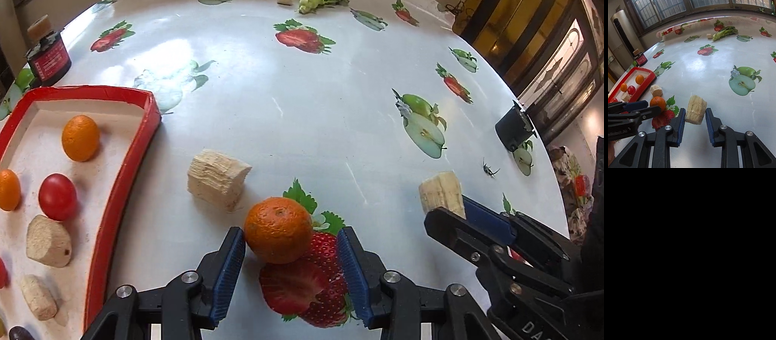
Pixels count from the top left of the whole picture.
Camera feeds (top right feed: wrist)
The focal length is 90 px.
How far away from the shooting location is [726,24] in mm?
395

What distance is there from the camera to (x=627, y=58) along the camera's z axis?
1688 millimetres

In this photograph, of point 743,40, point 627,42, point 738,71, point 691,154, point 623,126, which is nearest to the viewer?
point 623,126

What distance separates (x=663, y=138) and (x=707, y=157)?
0.091 meters

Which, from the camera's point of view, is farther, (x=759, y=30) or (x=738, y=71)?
(x=759, y=30)

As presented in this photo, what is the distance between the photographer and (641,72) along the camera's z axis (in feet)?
1.118

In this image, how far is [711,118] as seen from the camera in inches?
3.54

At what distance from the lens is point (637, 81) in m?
0.269

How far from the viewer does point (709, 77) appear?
209 mm

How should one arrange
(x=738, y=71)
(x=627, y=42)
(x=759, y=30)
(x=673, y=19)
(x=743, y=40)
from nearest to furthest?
(x=738, y=71) → (x=743, y=40) → (x=759, y=30) → (x=673, y=19) → (x=627, y=42)

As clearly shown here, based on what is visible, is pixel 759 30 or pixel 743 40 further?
pixel 759 30

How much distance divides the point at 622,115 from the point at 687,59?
0.251 m

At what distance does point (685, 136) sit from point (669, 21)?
1617 millimetres

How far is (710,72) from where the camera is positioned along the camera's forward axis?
0.218 m

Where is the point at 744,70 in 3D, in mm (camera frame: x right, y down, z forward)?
(129, -34, 190)

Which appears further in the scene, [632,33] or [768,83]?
[632,33]

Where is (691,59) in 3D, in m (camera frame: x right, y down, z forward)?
(-0.001, -0.080, 0.285)

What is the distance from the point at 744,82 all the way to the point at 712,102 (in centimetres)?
8.4

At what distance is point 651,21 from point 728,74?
7.211 feet

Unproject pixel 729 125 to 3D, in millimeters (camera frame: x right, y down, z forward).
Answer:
(61, 67, 125)

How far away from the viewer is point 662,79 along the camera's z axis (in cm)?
26.4

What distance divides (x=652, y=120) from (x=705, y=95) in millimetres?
131

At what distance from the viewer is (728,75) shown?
0.196 meters
